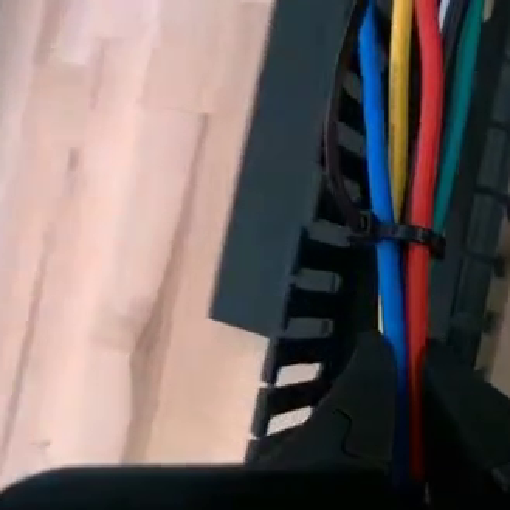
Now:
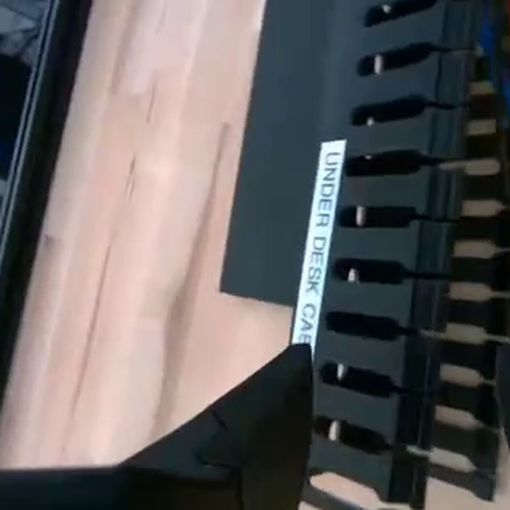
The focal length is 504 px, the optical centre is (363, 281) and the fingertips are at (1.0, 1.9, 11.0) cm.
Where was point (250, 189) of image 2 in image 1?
[250, 205]
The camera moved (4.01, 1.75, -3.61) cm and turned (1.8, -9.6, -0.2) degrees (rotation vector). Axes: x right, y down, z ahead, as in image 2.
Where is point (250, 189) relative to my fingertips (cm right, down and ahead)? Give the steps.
Match in image 1: (250, 205)
Lens distortion: small
With the camera's turn undone = (250, 205) rotated by (-1.8, 9.6, 0.2) degrees = (337, 222)
Shift in x = 337 − 250 = 87 px
Pixels from centre = 337 − 363 = -26 px
Depth = (focal length × move right − pixels from centre × move ahead) ÷ shift = (504 × 4.01 − (-26) × (-3.61)) ÷ 87 = (2021.04 − 93.86) ÷ 87 = 1927.18 ÷ 87 = 22.2 cm
Right of the camera = (x − centre x) × depth ÷ focal length = (250 − 363) × 22.2 ÷ 504 = -5.0 cm
Down from the camera = (y − centre y) × depth ÷ focal length = (189 − 281) × 22.2 ÷ 504 = -4.1 cm
Offset = (right, down, depth) − fingertips = (-5.0, -4.1, 22.2) − (1.0, 1.9, 11.0) = (-6.0, -6.0, 11.2) cm
Would the fingertips close on that exact spot? no
